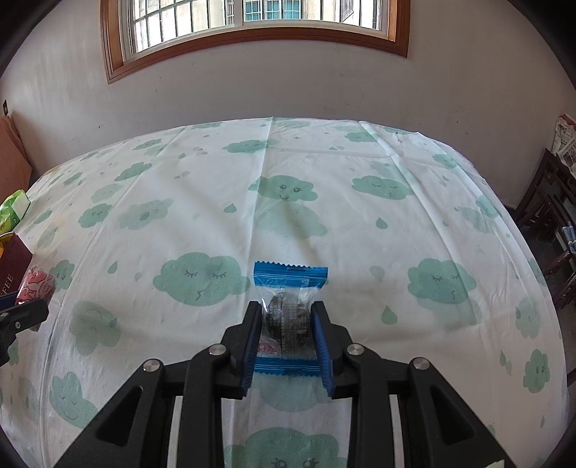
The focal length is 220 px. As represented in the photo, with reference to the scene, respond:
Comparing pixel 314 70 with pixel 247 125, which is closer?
pixel 247 125

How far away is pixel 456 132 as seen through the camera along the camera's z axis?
2.698 feet

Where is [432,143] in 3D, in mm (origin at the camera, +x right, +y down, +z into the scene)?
(298, -211, 331)

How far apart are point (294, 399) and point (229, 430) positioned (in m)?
0.039

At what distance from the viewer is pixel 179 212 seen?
0.193 m

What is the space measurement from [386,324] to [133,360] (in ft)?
0.534

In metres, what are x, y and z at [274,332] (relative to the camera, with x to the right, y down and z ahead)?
(-0.004, 0.041, 0.103)

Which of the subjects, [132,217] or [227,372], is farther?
[132,217]

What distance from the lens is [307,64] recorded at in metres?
0.717

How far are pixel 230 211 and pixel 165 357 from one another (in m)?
0.131

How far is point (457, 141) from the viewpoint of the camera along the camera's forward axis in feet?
2.800

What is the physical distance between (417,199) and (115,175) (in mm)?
427

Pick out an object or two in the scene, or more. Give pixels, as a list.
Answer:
- clear blue-edged packet (288,310)

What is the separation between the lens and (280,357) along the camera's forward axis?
102 millimetres

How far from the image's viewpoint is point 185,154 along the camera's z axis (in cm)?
27.8

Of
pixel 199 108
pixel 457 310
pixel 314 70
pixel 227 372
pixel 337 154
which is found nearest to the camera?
pixel 227 372

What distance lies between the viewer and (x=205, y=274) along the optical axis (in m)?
0.148

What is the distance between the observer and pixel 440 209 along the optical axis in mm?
197
